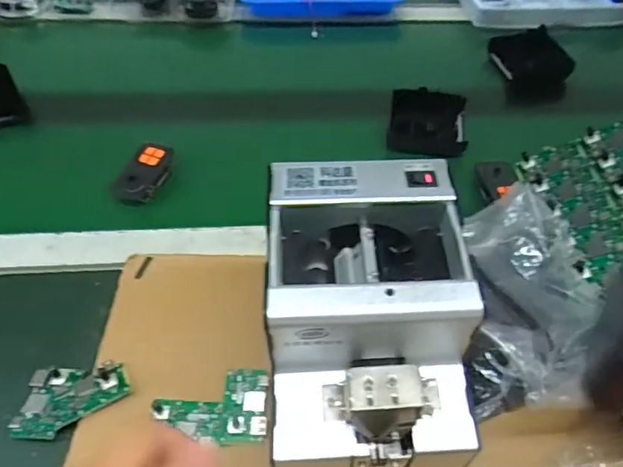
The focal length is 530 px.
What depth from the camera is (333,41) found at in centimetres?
89.7

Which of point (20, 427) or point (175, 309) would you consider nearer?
point (20, 427)

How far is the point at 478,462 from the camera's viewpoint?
1.222 feet

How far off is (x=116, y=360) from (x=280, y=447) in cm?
18.1

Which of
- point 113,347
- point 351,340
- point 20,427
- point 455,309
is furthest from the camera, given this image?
point 113,347

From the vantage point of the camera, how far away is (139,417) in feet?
1.280

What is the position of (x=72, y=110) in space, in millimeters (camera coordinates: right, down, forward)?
(-306, -158, 704)

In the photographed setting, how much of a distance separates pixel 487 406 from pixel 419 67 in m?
0.670

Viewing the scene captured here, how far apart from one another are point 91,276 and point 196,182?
333 mm

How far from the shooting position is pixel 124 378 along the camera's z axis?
41.1 cm

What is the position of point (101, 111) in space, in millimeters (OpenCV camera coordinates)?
(-277, -162, 722)

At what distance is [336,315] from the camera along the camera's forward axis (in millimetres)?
291

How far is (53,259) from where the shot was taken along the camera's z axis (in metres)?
0.505

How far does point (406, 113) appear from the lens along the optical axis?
1.985ft

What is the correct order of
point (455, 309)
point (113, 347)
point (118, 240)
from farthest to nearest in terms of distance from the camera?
1. point (118, 240)
2. point (113, 347)
3. point (455, 309)

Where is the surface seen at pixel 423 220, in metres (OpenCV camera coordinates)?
(0.077, -0.009, 0.360)

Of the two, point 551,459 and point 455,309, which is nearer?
point 455,309

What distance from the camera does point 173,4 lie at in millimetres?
796

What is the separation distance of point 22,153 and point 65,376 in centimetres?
39.0

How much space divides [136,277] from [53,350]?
86 mm

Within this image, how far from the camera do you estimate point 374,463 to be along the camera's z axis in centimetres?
31.5

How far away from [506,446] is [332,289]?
19.4cm

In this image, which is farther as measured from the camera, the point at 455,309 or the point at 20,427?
the point at 20,427
